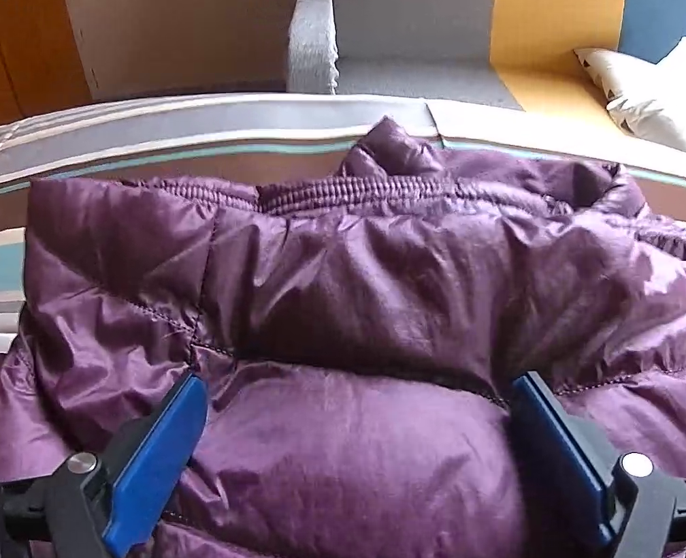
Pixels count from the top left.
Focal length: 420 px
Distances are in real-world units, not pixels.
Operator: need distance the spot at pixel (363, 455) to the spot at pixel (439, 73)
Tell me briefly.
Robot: Somewhere around 87.8 cm.
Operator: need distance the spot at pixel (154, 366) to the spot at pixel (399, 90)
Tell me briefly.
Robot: Somewhere around 76.4 cm.
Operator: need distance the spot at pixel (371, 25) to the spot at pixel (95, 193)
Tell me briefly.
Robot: Somewhere around 87.3 cm.
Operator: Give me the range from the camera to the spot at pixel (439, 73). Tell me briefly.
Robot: Somewhere near 80.6 cm.
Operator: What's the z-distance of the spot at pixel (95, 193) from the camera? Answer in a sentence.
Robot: I'd say 13.5 cm.
